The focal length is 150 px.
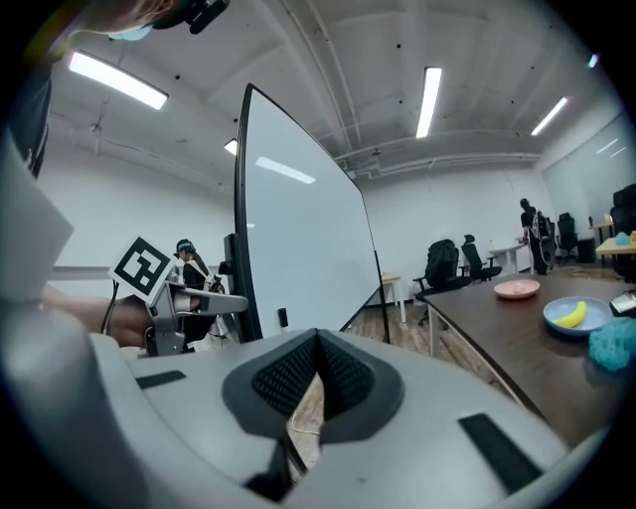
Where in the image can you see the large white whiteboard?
(299, 250)

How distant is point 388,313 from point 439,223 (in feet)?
7.182

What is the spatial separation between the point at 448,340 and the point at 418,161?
297.8cm

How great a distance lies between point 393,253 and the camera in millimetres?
3045

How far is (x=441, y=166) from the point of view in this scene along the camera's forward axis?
255.4 cm

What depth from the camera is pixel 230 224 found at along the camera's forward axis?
304.8 cm

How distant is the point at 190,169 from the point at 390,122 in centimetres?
377.7

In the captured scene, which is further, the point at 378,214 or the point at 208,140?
the point at 378,214

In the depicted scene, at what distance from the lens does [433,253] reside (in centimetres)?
190.0

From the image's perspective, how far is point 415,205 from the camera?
2.853 metres

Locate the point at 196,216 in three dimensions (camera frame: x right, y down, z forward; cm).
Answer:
(-232.7, -72.3, 232.7)

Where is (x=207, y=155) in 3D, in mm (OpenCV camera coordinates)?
(-1985, -1753, 2002)

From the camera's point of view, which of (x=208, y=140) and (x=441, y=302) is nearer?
(x=441, y=302)

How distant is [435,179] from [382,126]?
1645 millimetres

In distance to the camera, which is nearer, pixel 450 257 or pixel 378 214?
pixel 450 257

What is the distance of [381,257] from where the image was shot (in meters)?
3.138

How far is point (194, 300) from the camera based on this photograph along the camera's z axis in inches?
6.34

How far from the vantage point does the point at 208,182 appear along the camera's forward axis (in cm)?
240.1
